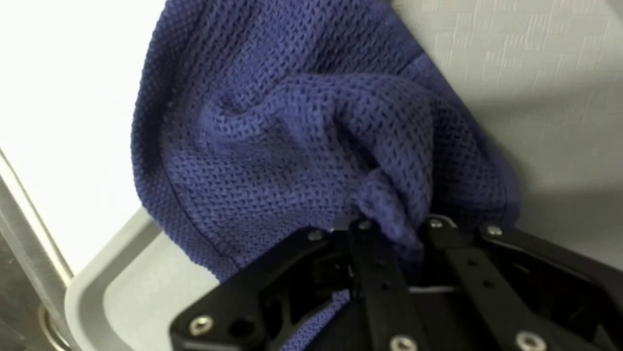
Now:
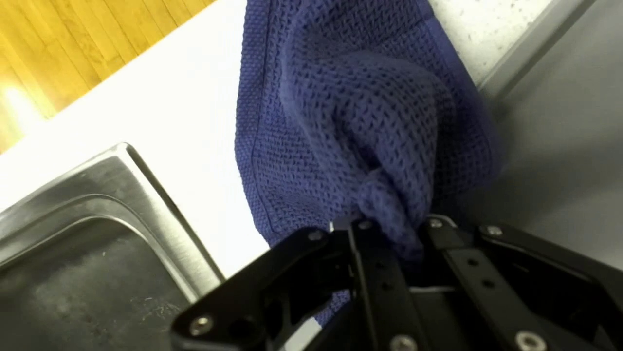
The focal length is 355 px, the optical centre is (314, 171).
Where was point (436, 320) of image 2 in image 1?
on the gripper
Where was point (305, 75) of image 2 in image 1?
moved
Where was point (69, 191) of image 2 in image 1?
out of view
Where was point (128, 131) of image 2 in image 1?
out of view
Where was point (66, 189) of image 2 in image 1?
out of view
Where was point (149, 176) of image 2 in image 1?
out of view
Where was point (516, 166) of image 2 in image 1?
hidden
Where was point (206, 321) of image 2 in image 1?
on the gripper
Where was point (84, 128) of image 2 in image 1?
out of view
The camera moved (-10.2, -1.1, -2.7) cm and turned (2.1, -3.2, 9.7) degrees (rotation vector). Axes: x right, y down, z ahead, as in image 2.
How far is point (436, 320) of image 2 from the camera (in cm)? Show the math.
In image 1: it moves with the camera, so can't triangulate
Depth by eye ≈ 8.5 cm
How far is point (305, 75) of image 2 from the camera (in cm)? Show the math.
In image 1: it moved, so can't triangulate
Depth by eye ≈ 15.2 cm
